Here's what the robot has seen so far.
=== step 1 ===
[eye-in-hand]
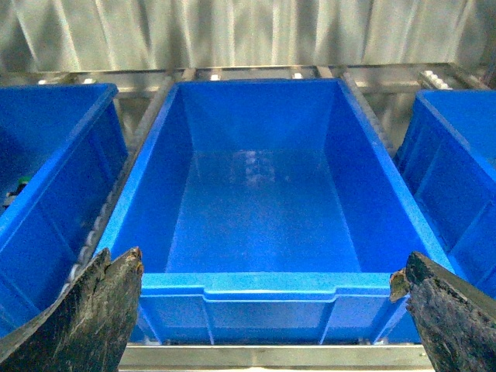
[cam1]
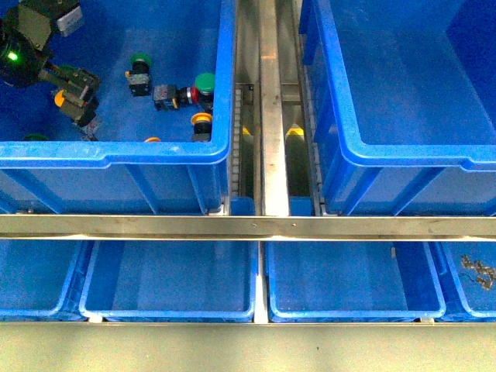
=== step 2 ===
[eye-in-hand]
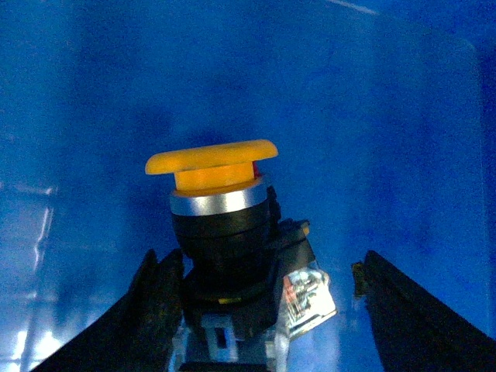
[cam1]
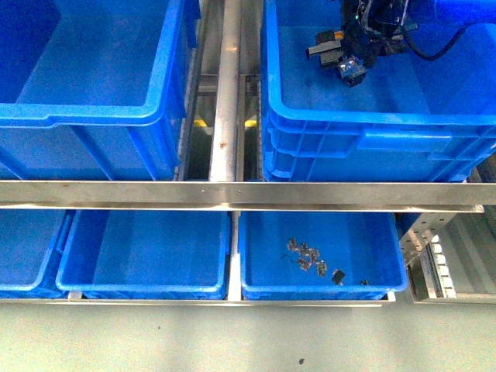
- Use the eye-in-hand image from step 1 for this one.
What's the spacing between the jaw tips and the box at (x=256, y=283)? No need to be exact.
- 21 cm
